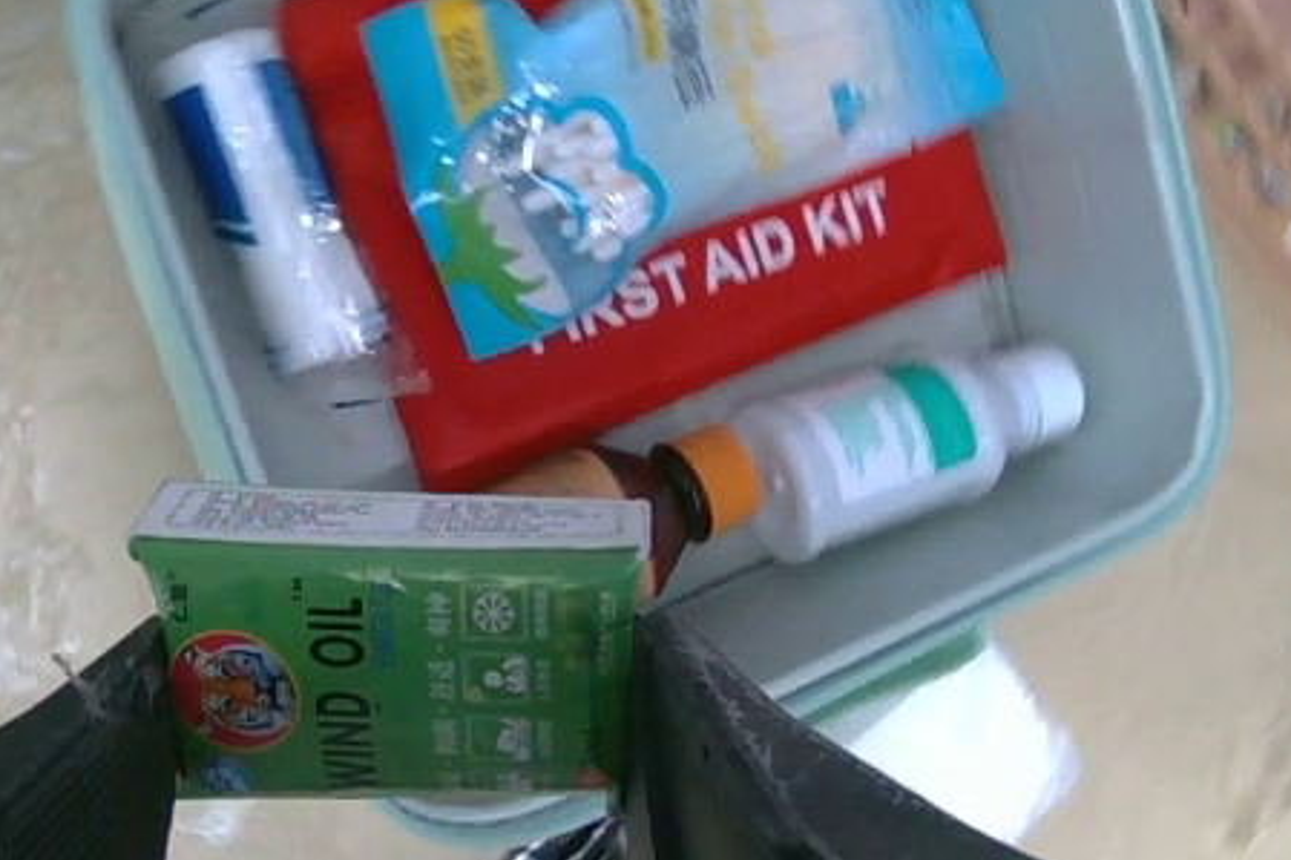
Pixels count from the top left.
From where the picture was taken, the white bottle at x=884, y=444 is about thirty-three centimetres away.
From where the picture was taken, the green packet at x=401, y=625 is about thirteen centimetres away.
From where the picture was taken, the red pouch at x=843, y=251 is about thirty-five centimetres away.
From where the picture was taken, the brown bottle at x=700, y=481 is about thirty-three centimetres away.
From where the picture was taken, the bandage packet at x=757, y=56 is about thirty-three centimetres away.
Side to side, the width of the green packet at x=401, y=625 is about three centimetres.
